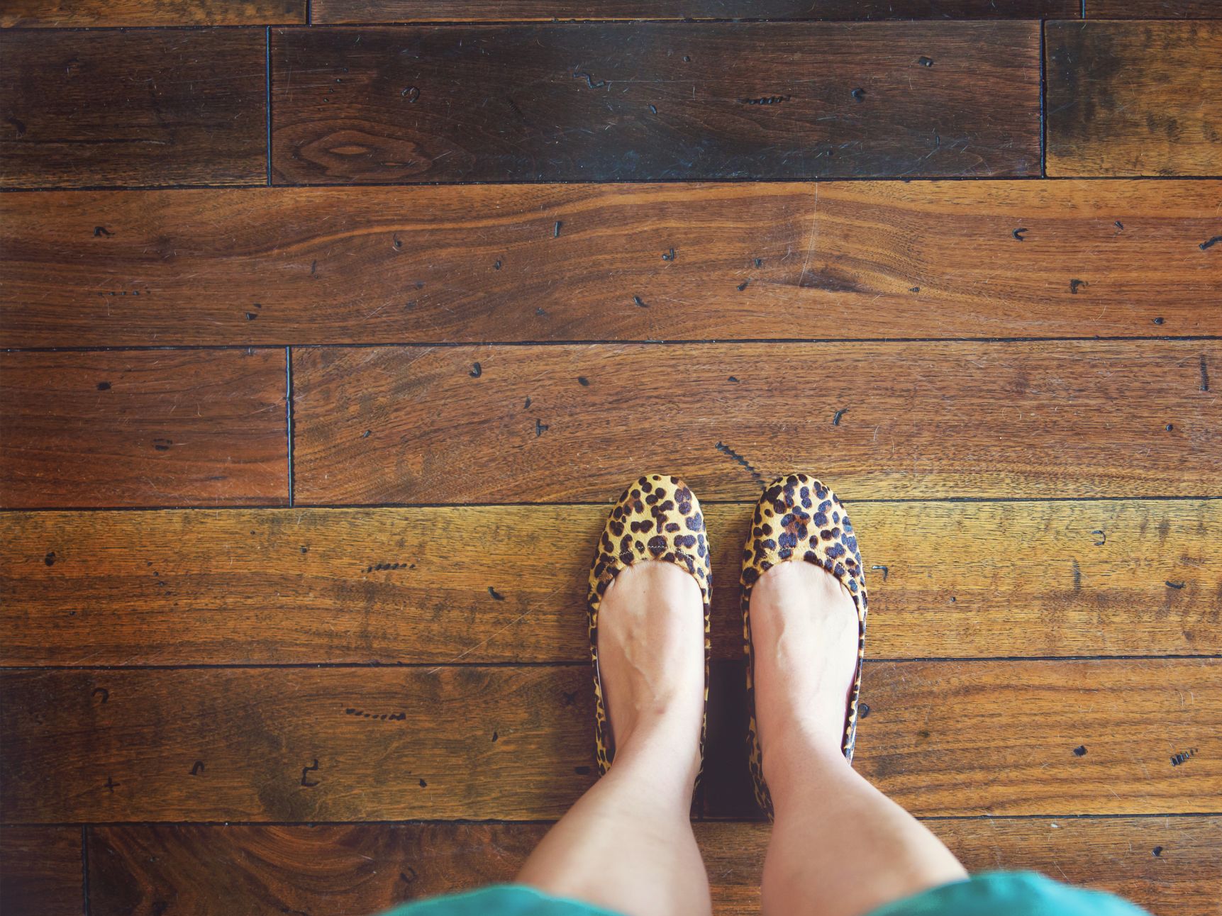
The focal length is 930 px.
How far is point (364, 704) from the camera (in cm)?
67.8
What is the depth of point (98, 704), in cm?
67.8
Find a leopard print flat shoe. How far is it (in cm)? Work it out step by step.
Position in the image: (811, 542)
Edge pixels: (770, 814), (805, 475)
Apparent span = √((805 - 770)² + (814 - 475)²) = 341 px
Actual span ≈ 24.4 cm
Depth = focal length × actual span / apparent span = 930 × 24.4 / 341 = 66.5 cm
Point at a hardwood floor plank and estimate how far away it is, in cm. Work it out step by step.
Position in the image: (655, 102)
Edge pixels: (272, 113), (1033, 96)
Apparent span = √((1033 - 272)² + (113 - 96)²) = 761 px
Actual span ≈ 55.0 cm
Depth = focal length × actual span / apparent span = 930 × 55.0 / 761 = 67.2 cm
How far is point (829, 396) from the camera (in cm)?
67.8
